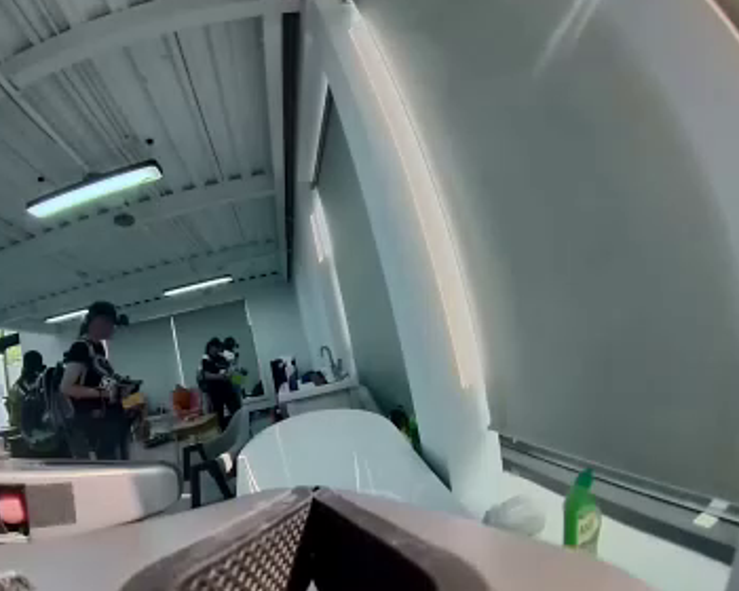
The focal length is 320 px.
In this picture, how far from the camera is the small green bottle at column 583, row 511?
[A] 460 millimeters
[B] 721 millimeters
=> [A] 460 millimeters
Between the spot at pixel column 153, row 96 and the spot at pixel column 497, row 421, what's closest to the camera?
[A] the spot at pixel column 497, row 421
[B] the spot at pixel column 153, row 96
=> [A] the spot at pixel column 497, row 421
1000 millimeters — is the spot at pixel column 562, row 349 closer than that to the camera?
[A] Yes
[B] No
=> [A] Yes
